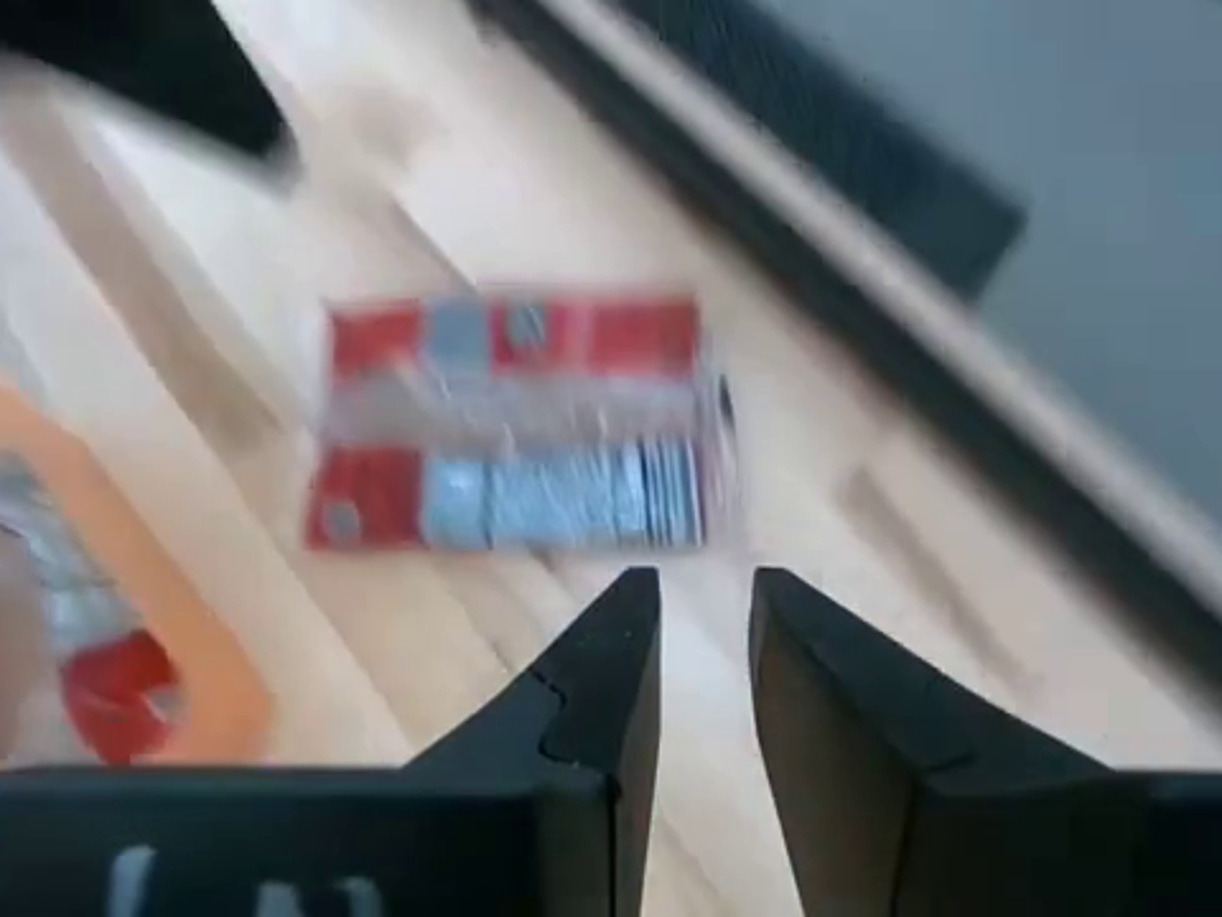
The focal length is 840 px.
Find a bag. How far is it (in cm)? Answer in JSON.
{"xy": [515, 419], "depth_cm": 34.3}
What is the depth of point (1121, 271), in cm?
132.6
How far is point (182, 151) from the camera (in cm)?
40.5
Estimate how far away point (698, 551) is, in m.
0.321
